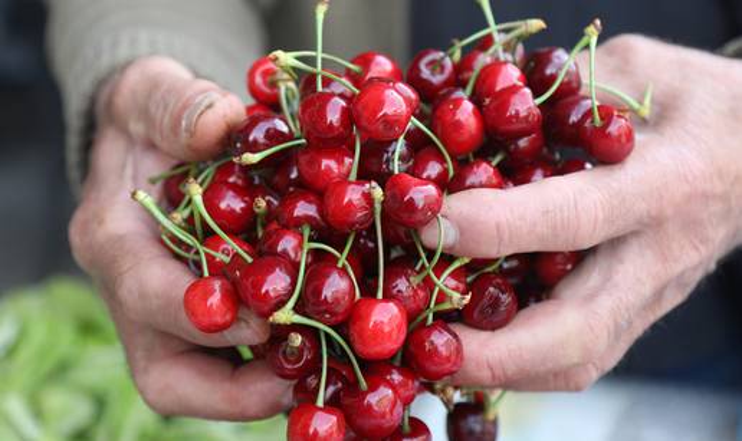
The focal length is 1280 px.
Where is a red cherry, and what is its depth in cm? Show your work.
Location: (328, 293)
Opposite edges: (321, 263), (334, 325)
Apparent size = √((334 − 321)² + (325 − 263)²) = 63 px
Actual size ≈ 2.2 cm
Depth = focal length × actual size ÷ apparent size = 1280 × 2.2 ÷ 63 = 44.7 cm
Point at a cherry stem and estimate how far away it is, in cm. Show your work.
Location: (380, 236)
Opposite edges: (376, 183), (381, 298)
Apparent size = √((381 − 376)² + (298 − 183)²) = 115 px
Actual size ≈ 4.0 cm
Depth = focal length × actual size ÷ apparent size = 1280 × 4.0 ÷ 115 = 44.5 cm
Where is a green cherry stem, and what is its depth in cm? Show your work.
Location: (209, 220)
Opposite edges: (186, 184), (248, 262)
Apparent size = √((248 − 186)² + (262 − 184)²) = 100 px
Actual size ≈ 3.6 cm
Depth = focal length × actual size ÷ apparent size = 1280 × 3.6 ÷ 100 = 46.1 cm
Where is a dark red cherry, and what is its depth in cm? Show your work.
Location: (265, 283)
Opposite edges: (239, 292), (295, 272)
Apparent size = √((295 − 239)² + (292 − 272)²) = 59 px
Actual size ≈ 2.1 cm
Depth = focal length × actual size ÷ apparent size = 1280 × 2.1 ÷ 59 = 45.6 cm
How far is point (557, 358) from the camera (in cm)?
50.5
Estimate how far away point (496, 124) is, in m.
0.483
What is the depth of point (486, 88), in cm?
49.9
